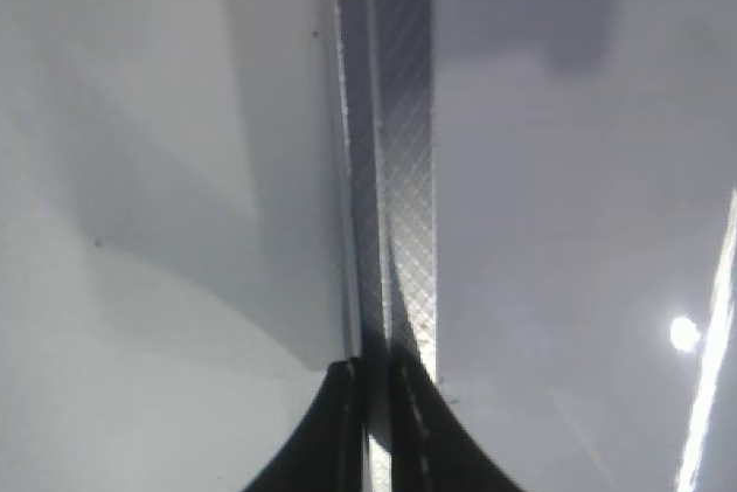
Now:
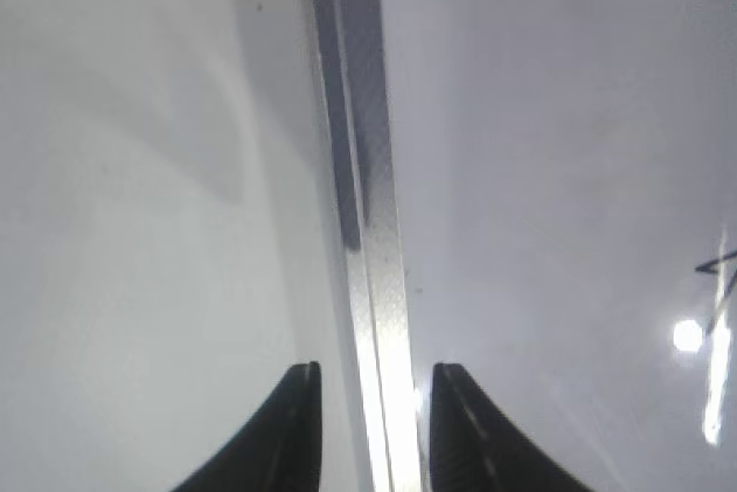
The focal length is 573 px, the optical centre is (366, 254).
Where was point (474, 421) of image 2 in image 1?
on the gripper
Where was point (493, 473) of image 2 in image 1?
on the gripper
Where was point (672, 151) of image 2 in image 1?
out of view
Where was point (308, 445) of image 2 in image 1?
on the gripper
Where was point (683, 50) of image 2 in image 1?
out of view
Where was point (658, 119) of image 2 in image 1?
out of view
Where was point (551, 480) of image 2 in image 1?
on the gripper
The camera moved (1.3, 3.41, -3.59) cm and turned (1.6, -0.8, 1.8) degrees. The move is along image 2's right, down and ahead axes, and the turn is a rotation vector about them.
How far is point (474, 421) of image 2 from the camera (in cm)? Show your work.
Same point in image 1: it moves with the camera, so can't triangulate
Estimated depth ~ 9.2 cm
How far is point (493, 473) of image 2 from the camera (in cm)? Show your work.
Same point in image 1: it moves with the camera, so can't triangulate
Estimated depth ~ 7.8 cm
